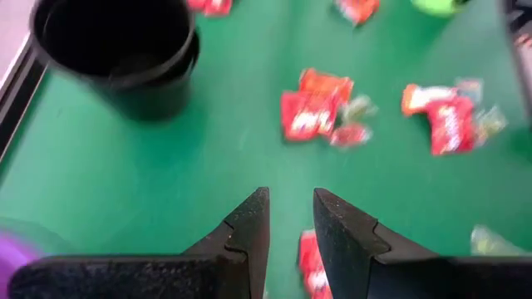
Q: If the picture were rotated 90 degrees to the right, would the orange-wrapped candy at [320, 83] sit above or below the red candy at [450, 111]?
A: above
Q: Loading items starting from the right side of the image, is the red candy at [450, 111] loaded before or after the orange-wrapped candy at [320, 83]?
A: before
